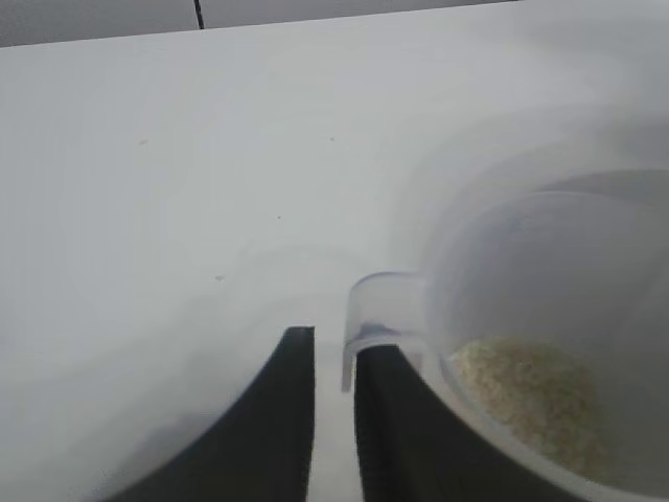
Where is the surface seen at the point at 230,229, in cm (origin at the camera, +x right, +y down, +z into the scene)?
(-4.6, -0.2, 22.3)

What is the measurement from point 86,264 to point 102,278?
0.012 m

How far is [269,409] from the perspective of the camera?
0.273ft

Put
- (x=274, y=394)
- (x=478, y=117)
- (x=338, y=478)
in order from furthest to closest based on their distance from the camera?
(x=478, y=117) → (x=338, y=478) → (x=274, y=394)

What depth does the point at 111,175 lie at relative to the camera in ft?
0.820

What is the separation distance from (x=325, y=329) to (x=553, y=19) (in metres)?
0.273

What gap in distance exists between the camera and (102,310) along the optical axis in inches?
7.65

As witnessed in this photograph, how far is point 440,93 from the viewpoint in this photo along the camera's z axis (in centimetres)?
29.5

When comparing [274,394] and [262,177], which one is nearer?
[274,394]

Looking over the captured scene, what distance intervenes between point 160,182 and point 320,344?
4.57 inches

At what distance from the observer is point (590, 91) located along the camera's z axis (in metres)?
0.291

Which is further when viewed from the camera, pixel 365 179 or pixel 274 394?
pixel 365 179

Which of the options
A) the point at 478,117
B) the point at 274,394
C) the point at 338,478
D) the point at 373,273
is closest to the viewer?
the point at 274,394

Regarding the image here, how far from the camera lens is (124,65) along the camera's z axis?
12.59 inches

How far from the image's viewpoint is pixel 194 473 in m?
0.066

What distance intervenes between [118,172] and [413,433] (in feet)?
0.714

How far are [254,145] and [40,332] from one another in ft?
0.414

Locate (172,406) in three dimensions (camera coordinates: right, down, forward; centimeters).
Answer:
(-5.3, 5.4, 17.0)

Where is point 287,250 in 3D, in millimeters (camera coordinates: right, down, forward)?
(-21, 6, 214)

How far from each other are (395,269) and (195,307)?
0.250 ft

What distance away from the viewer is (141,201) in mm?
237

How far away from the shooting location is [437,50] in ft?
1.074

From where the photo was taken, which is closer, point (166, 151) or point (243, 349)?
point (243, 349)
